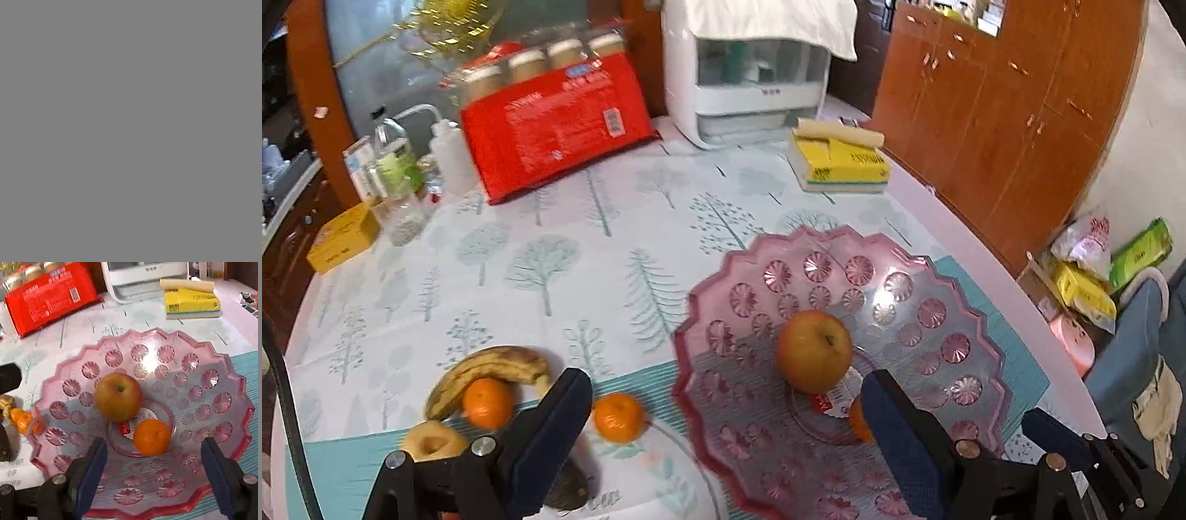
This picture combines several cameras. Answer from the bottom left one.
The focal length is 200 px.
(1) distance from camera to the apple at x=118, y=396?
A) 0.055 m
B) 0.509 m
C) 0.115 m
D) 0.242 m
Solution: D)
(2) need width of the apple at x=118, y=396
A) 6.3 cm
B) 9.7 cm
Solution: A)
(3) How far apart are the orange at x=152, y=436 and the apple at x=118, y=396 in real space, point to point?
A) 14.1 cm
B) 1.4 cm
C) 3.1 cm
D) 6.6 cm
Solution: D)
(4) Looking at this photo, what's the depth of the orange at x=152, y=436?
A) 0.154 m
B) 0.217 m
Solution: B)
